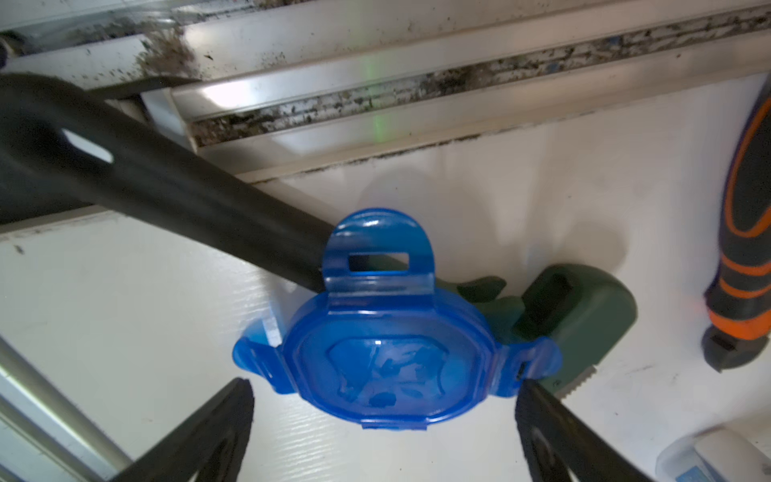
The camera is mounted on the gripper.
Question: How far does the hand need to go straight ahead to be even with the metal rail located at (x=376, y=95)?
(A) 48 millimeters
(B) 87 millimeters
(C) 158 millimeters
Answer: A

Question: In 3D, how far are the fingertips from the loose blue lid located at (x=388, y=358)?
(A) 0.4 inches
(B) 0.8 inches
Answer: A

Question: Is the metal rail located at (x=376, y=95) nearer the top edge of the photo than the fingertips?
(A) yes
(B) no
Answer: A

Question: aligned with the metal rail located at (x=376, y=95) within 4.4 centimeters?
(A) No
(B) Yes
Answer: A

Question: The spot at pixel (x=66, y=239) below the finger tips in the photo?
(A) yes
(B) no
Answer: B

